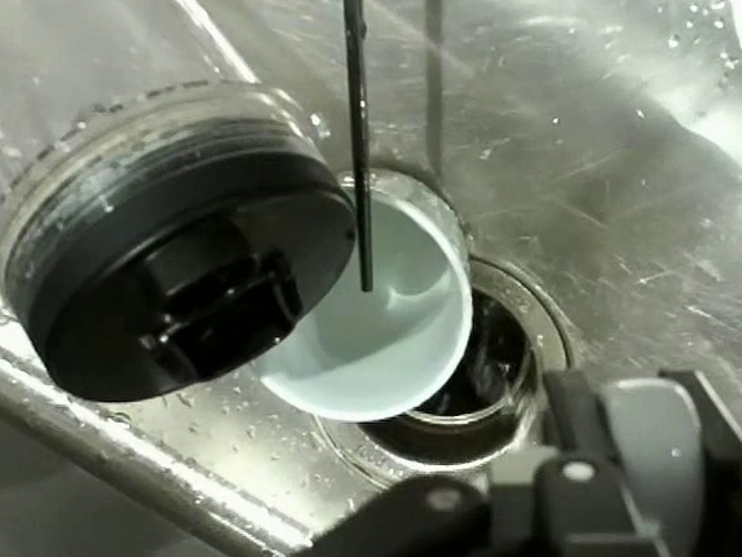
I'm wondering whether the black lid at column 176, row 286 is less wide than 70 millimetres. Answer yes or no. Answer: No
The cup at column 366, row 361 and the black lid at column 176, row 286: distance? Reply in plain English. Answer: 154 millimetres
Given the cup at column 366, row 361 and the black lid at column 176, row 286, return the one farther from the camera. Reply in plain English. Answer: the cup
